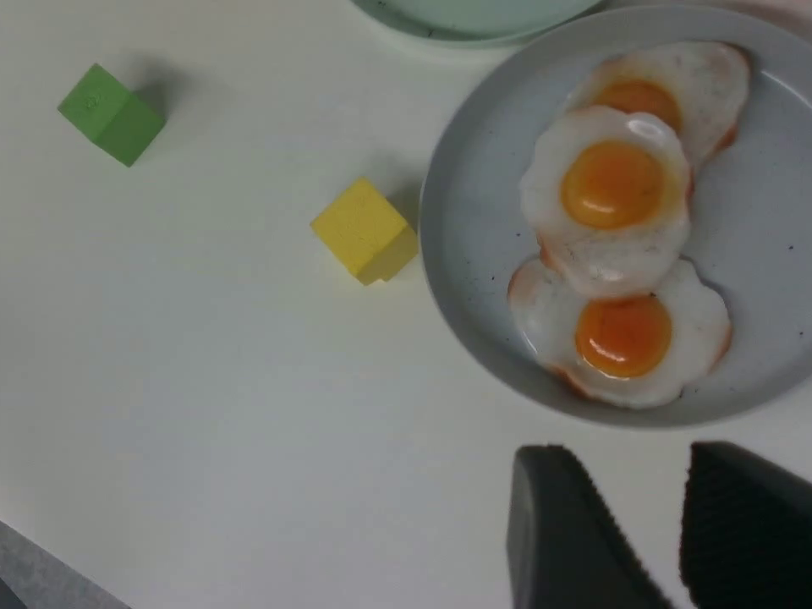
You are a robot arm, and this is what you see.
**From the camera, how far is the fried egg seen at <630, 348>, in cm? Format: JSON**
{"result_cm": 31.8}

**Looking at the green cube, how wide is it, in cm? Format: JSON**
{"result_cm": 3.4}

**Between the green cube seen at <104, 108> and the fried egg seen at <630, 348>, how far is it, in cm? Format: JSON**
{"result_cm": 29.0}

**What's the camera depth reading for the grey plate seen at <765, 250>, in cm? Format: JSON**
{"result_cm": 31.7}

